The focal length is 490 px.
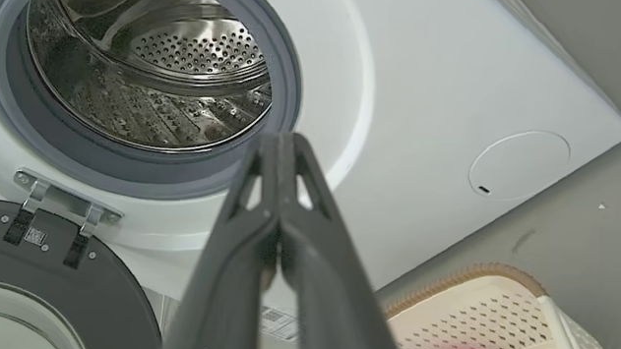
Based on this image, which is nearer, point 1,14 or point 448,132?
point 1,14

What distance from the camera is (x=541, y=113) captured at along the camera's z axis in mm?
530

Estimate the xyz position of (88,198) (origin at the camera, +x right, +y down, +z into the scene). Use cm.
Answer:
(-29.2, 3.1, 62.0)

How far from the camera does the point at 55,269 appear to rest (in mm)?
572

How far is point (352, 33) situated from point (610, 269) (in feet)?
1.248

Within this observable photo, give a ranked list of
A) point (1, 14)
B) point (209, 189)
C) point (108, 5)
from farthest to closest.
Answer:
1. point (108, 5)
2. point (209, 189)
3. point (1, 14)

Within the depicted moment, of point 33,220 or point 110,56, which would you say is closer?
point 33,220

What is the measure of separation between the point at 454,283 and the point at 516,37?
24.8cm

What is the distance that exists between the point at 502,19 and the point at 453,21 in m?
0.045

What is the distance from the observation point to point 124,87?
0.876 meters

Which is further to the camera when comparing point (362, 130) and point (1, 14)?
point (362, 130)

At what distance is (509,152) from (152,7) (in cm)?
62.4

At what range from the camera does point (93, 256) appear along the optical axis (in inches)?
23.84

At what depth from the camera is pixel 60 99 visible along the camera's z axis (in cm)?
59.7

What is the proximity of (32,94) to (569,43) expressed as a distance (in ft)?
2.416

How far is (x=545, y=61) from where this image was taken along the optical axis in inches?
18.91

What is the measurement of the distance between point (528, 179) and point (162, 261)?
495 mm

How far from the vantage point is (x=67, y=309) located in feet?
1.870

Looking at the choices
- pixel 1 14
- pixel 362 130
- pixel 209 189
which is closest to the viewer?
pixel 1 14

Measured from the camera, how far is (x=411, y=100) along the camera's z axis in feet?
1.656

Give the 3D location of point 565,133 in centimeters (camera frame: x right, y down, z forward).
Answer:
(27.7, -4.7, 55.2)

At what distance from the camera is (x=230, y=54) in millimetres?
894

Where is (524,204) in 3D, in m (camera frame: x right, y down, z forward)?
(0.278, 0.038, 0.670)
